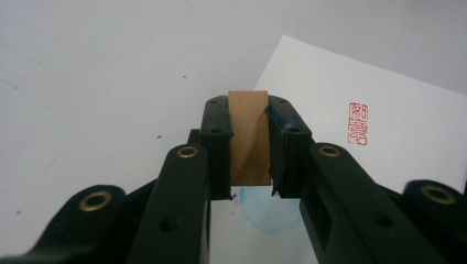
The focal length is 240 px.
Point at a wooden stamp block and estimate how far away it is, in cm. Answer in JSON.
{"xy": [249, 138], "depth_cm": 10.3}
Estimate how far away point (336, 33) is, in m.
0.202
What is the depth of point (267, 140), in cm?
10.3
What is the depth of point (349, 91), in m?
0.182
